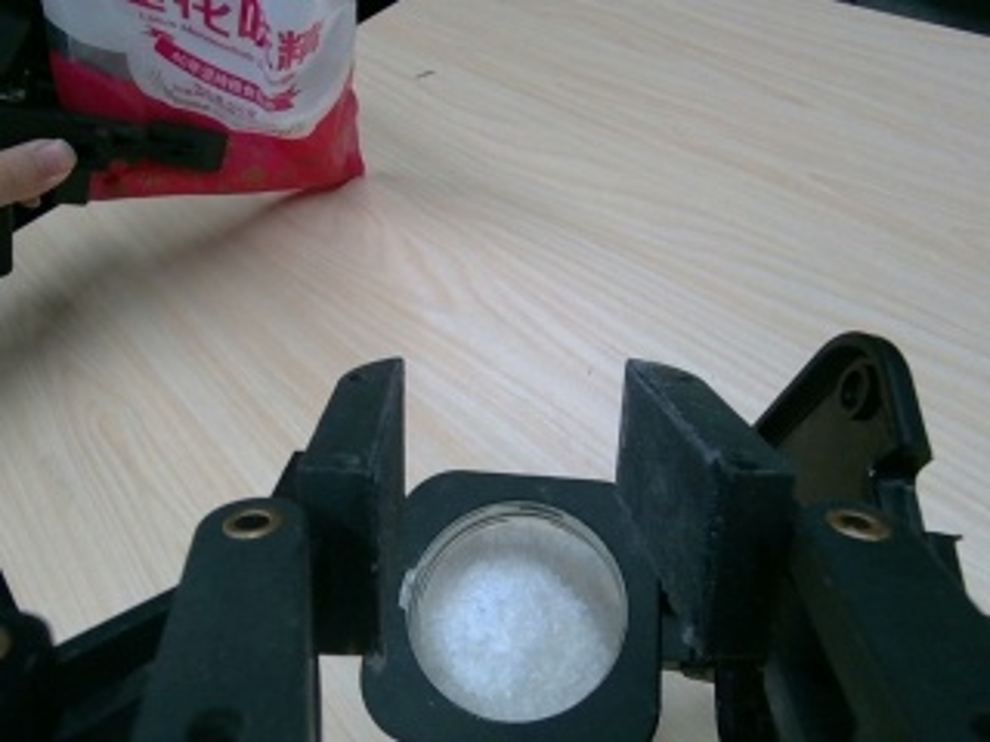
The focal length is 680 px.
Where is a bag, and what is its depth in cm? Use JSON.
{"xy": [224, 66], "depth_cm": 31.2}
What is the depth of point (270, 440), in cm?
32.0
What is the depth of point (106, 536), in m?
0.30
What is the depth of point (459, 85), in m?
0.47
